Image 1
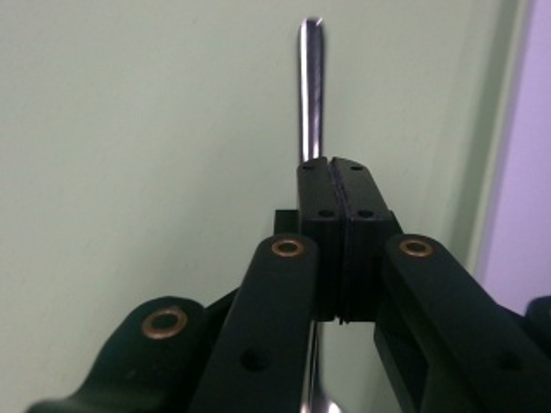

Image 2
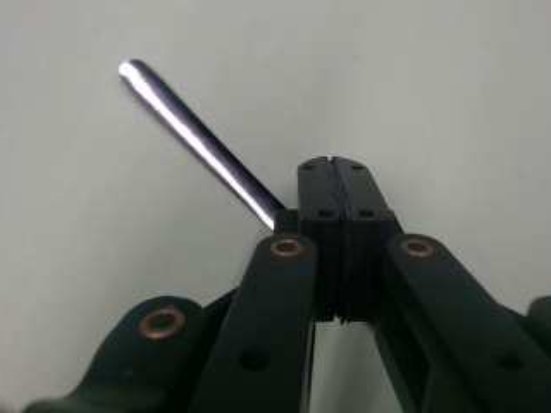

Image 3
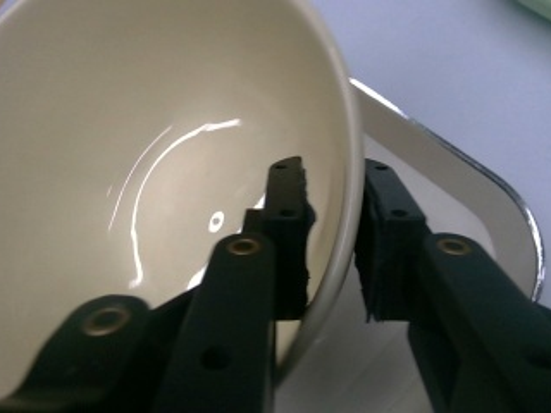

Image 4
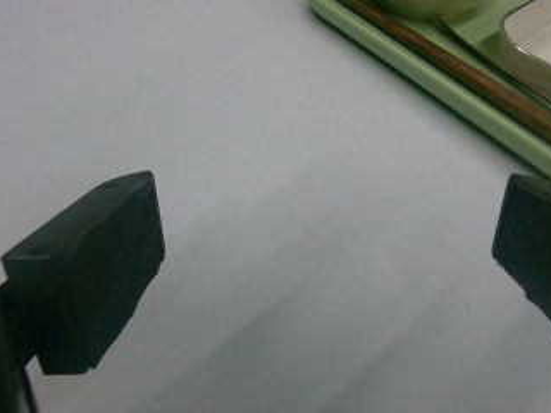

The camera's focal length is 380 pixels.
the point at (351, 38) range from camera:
22 cm.
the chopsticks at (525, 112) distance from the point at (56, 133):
22 cm.
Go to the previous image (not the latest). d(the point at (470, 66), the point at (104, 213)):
15 cm.
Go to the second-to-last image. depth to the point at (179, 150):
16 cm.
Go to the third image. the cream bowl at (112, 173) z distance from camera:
15 cm.
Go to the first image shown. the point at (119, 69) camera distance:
16 cm.
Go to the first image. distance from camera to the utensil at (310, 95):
14 cm.
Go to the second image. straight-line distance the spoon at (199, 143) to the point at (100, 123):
3 cm.
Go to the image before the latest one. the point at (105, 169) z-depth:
15 cm.
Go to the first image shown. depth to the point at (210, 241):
13 cm.
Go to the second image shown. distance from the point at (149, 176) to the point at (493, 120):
11 cm.
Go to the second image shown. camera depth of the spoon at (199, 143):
12 cm.
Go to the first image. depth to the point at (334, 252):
8 cm.
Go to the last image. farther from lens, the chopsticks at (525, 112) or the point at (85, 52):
The point at (85, 52).
